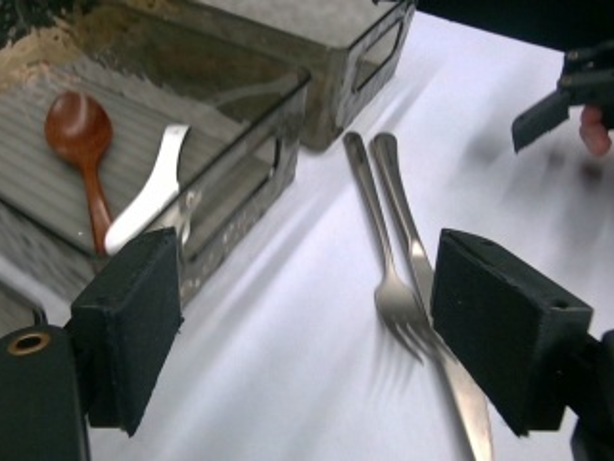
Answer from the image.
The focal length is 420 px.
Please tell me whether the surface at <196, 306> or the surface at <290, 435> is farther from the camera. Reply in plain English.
That would be the surface at <196, 306>.
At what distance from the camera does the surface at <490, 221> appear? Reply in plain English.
I'd say 11.1 inches.
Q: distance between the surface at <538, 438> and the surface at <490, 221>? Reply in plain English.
That's roughly 5.2 inches.
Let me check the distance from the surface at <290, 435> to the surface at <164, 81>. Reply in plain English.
It comes to 9.6 inches.
